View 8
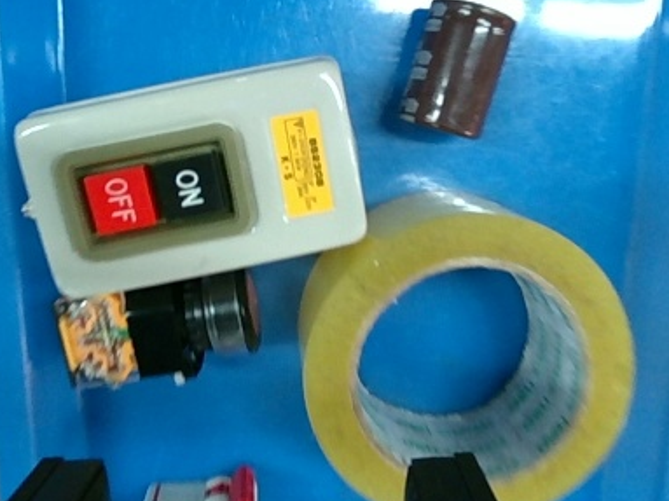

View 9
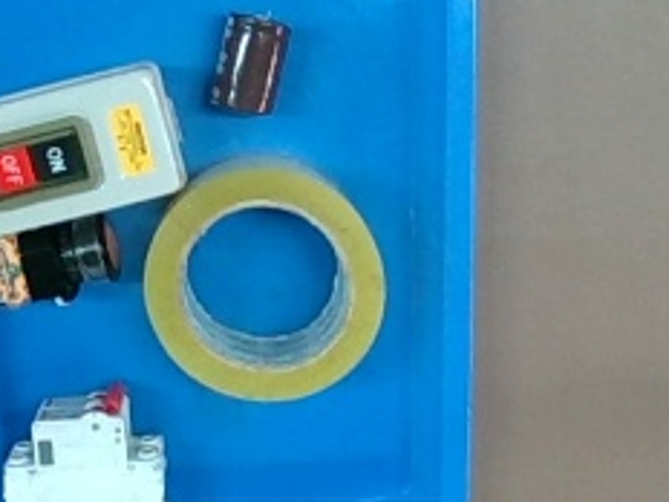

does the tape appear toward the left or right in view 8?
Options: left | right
right
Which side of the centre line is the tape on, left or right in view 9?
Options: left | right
left
